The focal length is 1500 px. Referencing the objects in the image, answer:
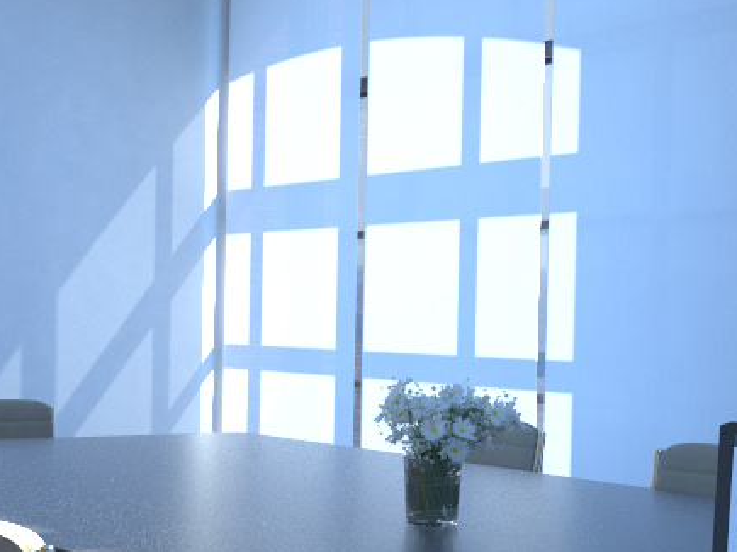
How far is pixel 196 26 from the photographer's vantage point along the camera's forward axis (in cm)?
854

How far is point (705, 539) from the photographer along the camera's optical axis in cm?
305

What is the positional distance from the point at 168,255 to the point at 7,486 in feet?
16.1

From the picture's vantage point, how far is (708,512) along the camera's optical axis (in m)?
3.49

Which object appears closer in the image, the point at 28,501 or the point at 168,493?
the point at 28,501

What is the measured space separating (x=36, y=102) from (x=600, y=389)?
3.46 meters

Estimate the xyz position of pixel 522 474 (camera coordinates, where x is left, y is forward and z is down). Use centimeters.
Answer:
(-42, 420, 55)

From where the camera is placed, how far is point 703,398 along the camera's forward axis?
5.86 meters

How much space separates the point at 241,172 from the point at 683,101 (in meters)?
3.09

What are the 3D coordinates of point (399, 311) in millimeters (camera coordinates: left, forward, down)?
(-147, 7289, 173)

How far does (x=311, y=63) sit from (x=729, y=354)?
3047mm

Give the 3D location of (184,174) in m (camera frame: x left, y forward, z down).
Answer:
(1.04, 8.49, -0.58)

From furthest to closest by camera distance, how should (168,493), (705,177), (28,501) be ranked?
(705,177), (168,493), (28,501)

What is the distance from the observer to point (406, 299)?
7.25m

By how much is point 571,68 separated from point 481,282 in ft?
3.38

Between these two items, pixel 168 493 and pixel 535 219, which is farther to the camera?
pixel 535 219

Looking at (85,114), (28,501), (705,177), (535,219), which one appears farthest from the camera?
(85,114)

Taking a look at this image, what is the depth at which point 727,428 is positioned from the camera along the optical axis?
2317mm

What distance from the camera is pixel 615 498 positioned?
146 inches

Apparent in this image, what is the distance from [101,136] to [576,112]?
2890mm

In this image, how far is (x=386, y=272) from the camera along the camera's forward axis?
24.2 feet

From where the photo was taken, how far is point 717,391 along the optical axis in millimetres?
5805
